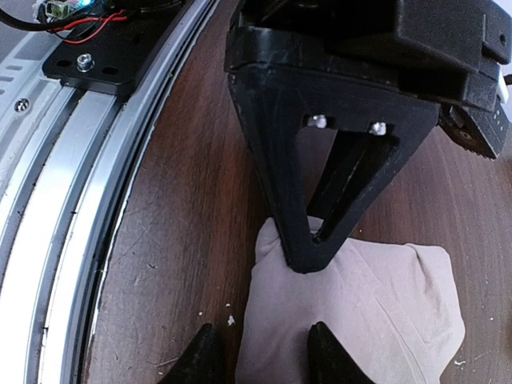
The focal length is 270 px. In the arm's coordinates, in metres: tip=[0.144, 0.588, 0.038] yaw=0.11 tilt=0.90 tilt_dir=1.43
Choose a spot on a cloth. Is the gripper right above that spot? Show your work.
Cloth: pixel (386, 299)
Spot straight below the gripper: (255, 334)
Offset right in the picture ≈ 0.075 m
Offset up in the picture ≈ 0.012 m
Picture right, in the arm's axes = (cos(yaw), sin(yaw)) = (cos(0.11), sin(0.11)) = (0.994, 0.110)
Picture up, in the arm's axes = (-sin(yaw), cos(yaw)) = (-0.110, 0.994)
Move = offset right × picture right + offset up × picture up = 0.075 × (0.994, 0.110) + 0.012 × (-0.110, 0.994) = (0.073, 0.020) m
Target = tip + move = (0.144, 0.588) + (0.073, 0.020) = (0.217, 0.608) m
Distance to move = √(0.073² + 0.020²) = 0.076 m
Lined up (within 0.02 m)? 0.076 ≥ 0.02, so no
